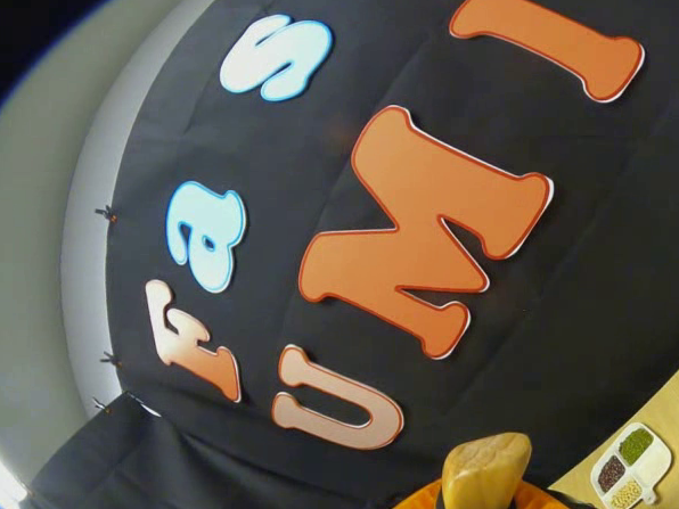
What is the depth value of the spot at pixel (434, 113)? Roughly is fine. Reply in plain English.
Looks like 49 cm.
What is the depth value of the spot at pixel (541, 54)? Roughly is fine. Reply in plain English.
Looks like 41 cm.
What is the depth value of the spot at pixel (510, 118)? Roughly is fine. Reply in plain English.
Looks like 45 cm.
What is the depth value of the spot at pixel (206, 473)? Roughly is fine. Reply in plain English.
Looks like 83 cm.
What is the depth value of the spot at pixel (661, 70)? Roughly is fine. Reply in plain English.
Looks like 33 cm.
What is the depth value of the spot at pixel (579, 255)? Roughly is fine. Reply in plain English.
Looks like 45 cm.
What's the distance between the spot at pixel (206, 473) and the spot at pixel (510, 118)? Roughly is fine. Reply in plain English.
Around 116 cm.
